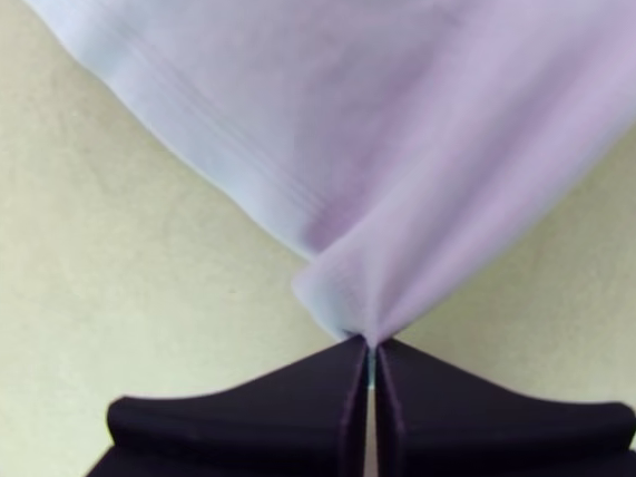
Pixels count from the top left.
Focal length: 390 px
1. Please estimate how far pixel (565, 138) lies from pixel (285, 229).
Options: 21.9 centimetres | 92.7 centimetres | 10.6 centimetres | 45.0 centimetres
10.6 centimetres
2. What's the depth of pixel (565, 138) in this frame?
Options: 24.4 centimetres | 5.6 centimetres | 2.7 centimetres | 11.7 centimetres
11.7 centimetres
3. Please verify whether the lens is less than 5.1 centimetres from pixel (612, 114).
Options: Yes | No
No
